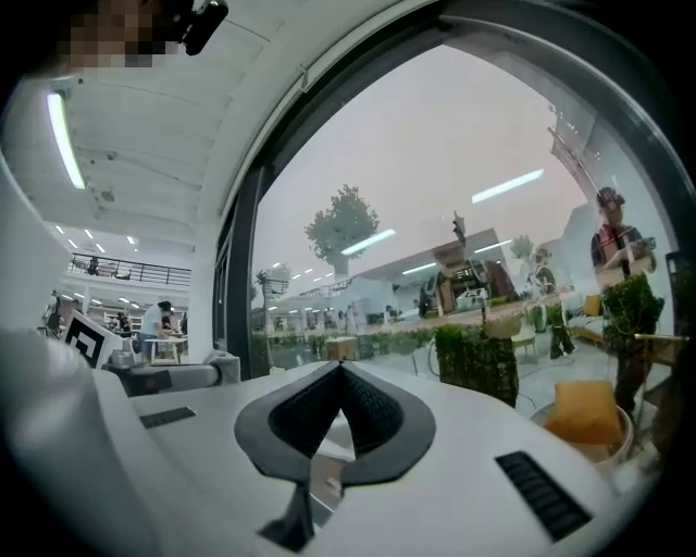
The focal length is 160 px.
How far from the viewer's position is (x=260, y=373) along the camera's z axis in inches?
32.29

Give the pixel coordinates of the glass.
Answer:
(457, 164)
